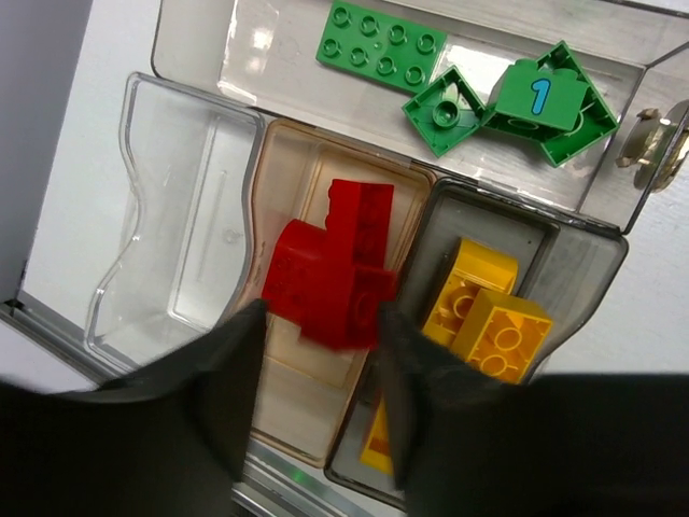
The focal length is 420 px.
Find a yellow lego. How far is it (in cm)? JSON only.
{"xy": [506, 327], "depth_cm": 19.8}
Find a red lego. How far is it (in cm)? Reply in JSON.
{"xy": [357, 221], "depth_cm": 21.1}
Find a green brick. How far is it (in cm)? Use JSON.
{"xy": [391, 51], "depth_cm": 22.1}
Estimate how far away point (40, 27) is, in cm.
28.6
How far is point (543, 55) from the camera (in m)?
0.194
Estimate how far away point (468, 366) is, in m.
0.087
